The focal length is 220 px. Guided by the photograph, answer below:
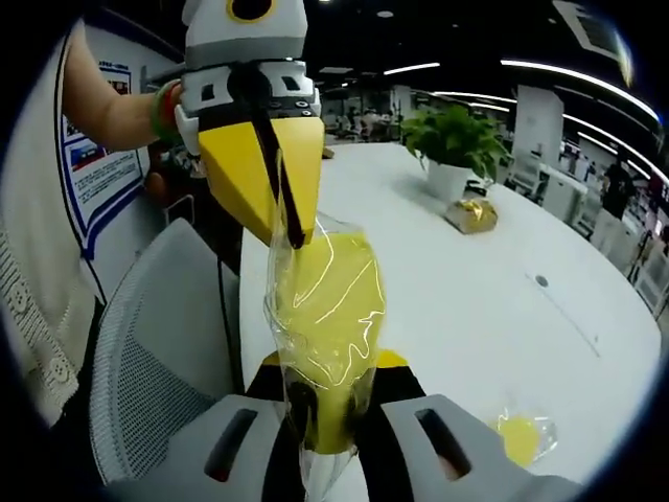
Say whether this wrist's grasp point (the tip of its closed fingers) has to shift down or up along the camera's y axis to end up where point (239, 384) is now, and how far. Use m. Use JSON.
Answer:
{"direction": "down", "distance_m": 0.130}

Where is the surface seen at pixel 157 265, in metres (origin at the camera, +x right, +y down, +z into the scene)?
(-0.237, 0.023, 0.222)

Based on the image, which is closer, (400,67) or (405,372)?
(405,372)

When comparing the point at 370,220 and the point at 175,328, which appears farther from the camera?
the point at 370,220

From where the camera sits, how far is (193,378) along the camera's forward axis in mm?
186

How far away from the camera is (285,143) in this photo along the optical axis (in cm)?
6.8

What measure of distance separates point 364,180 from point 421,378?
76.6cm

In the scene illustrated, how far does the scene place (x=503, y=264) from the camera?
0.398 meters

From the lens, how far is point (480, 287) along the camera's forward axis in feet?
1.151

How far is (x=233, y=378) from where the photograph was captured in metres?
0.242

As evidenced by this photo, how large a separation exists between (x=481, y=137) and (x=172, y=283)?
2.669 feet

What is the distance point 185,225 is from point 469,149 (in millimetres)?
740

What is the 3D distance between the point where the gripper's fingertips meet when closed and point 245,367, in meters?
0.210

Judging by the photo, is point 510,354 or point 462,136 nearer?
point 510,354

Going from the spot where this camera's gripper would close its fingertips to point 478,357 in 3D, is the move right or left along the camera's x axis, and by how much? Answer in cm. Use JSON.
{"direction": "right", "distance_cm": 19.1}

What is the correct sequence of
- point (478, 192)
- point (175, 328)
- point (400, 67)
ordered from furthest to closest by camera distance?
point (400, 67), point (478, 192), point (175, 328)

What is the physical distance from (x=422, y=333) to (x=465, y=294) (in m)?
0.124

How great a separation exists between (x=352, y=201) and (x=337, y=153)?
0.854 m

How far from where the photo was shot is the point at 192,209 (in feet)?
4.717

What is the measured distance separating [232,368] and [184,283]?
13.8 centimetres

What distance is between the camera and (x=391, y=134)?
14.502 ft

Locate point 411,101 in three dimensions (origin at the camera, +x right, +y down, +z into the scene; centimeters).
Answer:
(193.2, -374.3, 452.6)

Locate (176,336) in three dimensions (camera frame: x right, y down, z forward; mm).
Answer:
(-195, 108, 201)

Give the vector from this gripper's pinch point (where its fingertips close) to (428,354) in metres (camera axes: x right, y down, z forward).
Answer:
(0.115, 0.090, 0.131)

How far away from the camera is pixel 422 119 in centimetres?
58.5

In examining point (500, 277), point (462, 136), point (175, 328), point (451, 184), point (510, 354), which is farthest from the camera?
point (451, 184)

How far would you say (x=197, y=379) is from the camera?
18.9 cm
